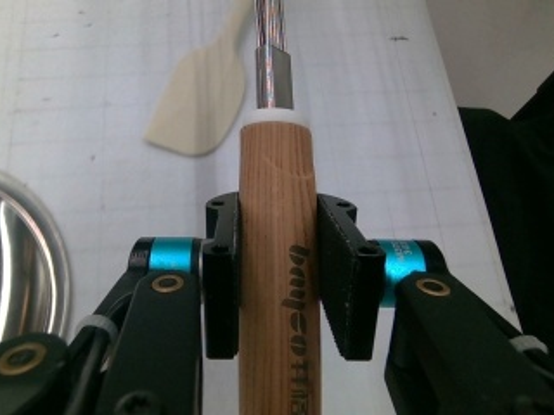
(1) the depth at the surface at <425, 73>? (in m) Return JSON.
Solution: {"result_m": 0.222}
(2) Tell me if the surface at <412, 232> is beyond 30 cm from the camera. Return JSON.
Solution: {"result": false}
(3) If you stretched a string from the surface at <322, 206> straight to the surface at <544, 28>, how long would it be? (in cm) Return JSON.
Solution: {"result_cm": 131.9}
